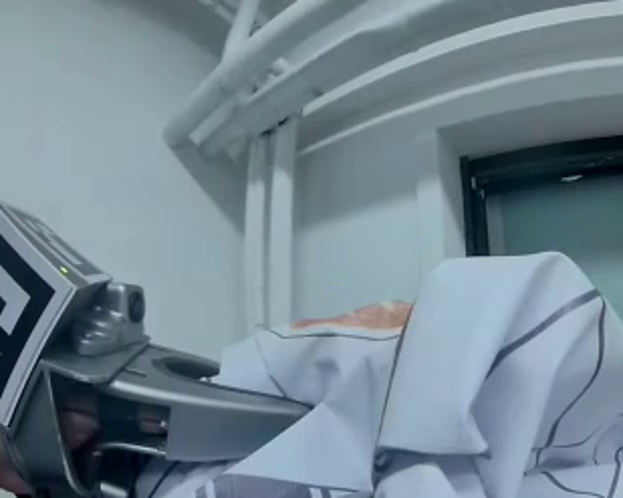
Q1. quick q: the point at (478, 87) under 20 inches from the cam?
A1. no

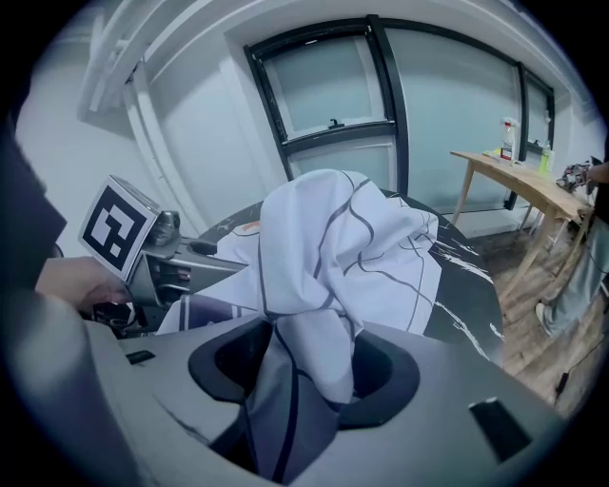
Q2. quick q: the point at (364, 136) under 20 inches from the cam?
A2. no

